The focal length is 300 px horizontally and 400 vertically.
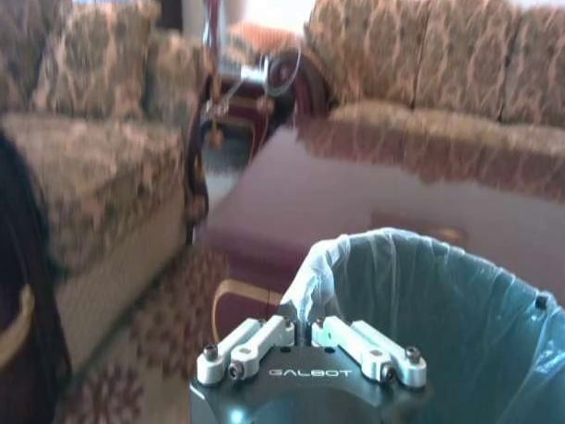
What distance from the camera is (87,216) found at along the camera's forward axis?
734 mm

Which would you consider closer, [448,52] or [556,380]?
[556,380]

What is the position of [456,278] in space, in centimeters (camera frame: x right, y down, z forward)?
(14.7, 4.2, 25.2)

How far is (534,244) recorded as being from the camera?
0.556 meters

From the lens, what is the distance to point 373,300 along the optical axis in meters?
0.260

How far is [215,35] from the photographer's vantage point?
2.400 metres

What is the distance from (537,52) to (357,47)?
1.089m

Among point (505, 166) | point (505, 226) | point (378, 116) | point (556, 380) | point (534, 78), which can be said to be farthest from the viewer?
point (534, 78)

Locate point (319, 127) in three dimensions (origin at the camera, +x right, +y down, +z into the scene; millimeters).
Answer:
(140, -241, 1136)

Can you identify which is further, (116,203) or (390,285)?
(116,203)

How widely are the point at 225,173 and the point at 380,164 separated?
1444 mm

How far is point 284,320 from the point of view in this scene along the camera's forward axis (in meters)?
0.180

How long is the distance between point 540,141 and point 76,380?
2157 mm

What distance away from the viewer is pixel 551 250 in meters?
0.544

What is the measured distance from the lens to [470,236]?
1.847ft

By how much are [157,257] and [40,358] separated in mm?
465

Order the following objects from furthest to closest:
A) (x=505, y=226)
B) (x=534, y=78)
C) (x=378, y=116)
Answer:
(x=534, y=78) → (x=378, y=116) → (x=505, y=226)

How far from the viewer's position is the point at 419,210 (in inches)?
25.28

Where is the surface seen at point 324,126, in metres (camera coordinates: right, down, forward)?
(0.161, -0.249, 1.162)

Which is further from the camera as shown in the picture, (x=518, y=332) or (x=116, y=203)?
(x=116, y=203)

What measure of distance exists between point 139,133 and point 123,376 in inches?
22.53

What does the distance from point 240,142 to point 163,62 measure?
0.888 m

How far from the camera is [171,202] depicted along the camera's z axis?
1128 millimetres
